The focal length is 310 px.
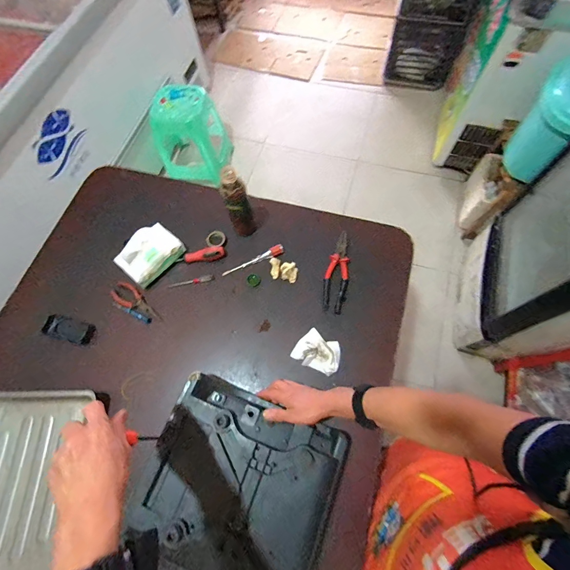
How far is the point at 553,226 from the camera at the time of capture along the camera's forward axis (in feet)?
3.72

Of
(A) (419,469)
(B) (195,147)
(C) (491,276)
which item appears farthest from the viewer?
(B) (195,147)

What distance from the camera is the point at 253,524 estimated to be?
0.54 m

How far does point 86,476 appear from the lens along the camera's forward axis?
33.8 cm

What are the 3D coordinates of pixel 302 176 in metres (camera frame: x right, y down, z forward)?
(0.101, -0.620, 1.764)

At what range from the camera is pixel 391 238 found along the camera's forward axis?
795 millimetres

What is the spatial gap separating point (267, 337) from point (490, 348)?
1.01 m

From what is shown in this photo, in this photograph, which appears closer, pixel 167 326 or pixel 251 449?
pixel 251 449

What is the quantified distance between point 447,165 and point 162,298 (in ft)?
5.31

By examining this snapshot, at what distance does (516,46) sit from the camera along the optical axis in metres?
1.15

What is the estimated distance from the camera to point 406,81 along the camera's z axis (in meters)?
2.02

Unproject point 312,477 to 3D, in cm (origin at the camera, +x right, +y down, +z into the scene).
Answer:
(5.0, 34.8, 55.9)

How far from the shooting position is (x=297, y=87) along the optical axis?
6.394ft

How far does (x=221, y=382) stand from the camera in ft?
2.14

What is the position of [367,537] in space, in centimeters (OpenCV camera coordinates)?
(15.9, 48.8, 59.8)

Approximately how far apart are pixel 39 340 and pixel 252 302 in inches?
21.61

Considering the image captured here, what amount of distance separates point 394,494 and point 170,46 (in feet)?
7.10

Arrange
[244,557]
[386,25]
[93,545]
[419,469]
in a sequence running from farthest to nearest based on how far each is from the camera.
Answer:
[386,25] > [419,469] > [244,557] > [93,545]

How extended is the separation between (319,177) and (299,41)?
1111mm

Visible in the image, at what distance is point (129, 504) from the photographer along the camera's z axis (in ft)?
1.78

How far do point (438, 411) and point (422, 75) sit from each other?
7.372ft

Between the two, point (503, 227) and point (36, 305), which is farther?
point (503, 227)

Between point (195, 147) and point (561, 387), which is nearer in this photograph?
point (561, 387)
